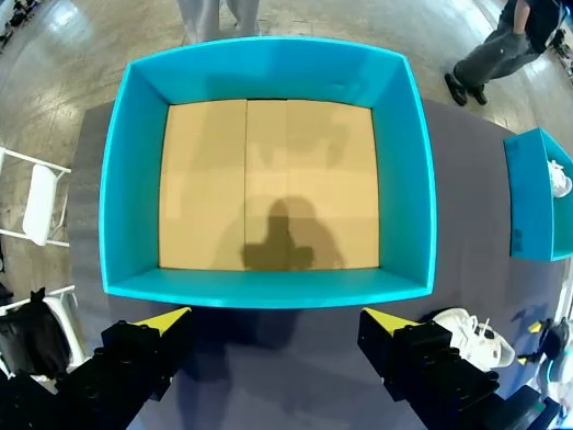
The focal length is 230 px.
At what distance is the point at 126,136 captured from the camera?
235 mm

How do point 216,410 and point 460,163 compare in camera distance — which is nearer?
point 216,410

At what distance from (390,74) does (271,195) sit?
0.255 m

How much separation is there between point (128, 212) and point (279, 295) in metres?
0.218

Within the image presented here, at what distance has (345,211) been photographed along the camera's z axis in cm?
34.6

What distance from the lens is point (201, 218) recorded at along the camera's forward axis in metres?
0.336

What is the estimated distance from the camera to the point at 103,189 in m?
0.201

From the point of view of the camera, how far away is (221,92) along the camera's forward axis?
325 millimetres

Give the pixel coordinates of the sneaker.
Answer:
(470,334)

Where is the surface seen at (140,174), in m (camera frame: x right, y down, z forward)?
(-0.205, -0.059, 0.278)

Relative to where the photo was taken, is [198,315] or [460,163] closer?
[198,315]

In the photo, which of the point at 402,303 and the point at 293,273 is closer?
the point at 293,273

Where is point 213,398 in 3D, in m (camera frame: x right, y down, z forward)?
(-0.138, 0.350, 0.324)

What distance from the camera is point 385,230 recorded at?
0.328 meters

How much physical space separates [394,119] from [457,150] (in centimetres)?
21.9

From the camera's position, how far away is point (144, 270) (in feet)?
0.918

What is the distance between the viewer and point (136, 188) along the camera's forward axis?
26.9 centimetres

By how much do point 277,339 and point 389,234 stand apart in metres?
0.239

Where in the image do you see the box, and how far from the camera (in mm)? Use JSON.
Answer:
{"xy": [267, 180], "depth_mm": 343}
